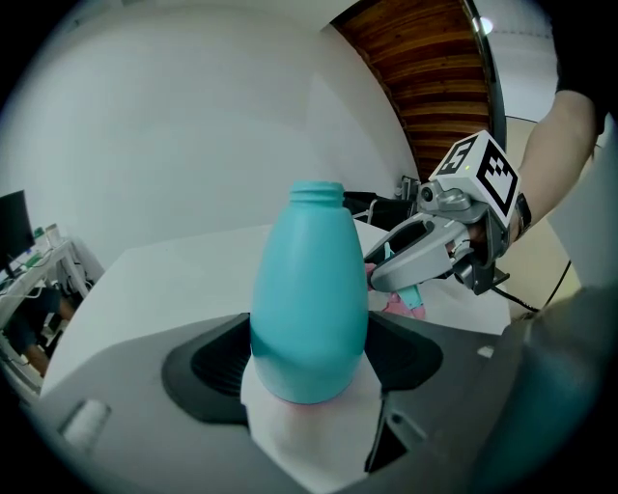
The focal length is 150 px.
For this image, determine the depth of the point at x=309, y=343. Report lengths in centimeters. Maybe 6 centimeters.
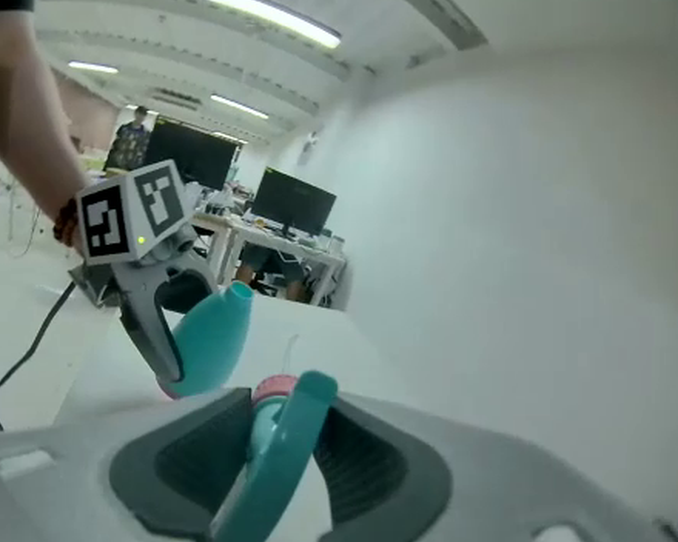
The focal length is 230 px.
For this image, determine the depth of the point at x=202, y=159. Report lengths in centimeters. Maybe 131 centimeters.
